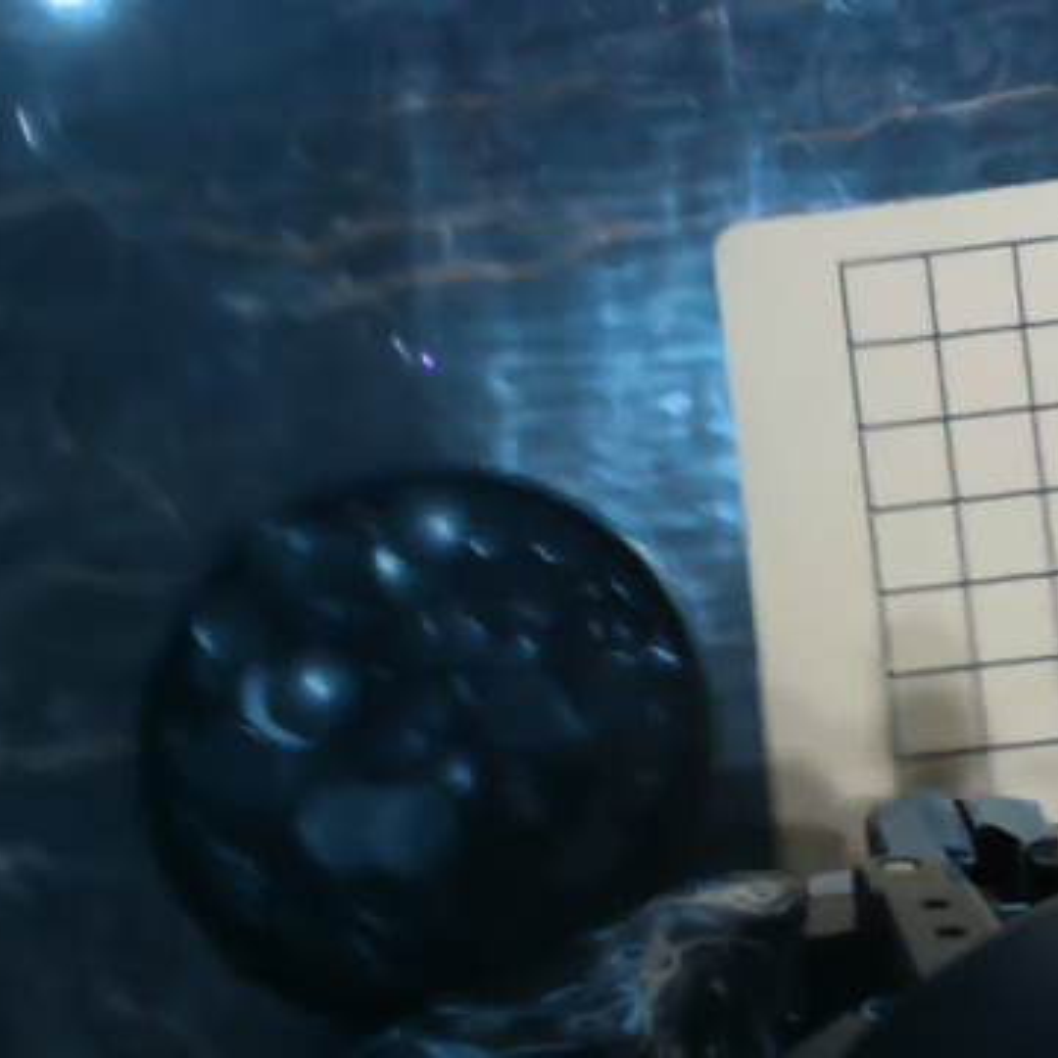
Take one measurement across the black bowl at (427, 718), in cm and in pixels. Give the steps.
Actual span ≈ 12.8 cm
Opposite edges: (147, 821), (696, 656)
Apparent span = √((696 − 147)² + (821 − 656)²) = 573 px
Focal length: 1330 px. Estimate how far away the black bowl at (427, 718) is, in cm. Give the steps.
Depth = focal length × actual span / apparent span = 1330 × 12.8 / 573 = 29.7 cm
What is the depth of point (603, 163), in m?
0.36
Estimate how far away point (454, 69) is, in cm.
35.7
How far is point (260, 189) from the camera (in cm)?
35.3
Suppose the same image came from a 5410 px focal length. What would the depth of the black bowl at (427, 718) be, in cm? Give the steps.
Depth = focal length × actual span / apparent span = 5410 × 12.8 / 573 = 120.9 cm
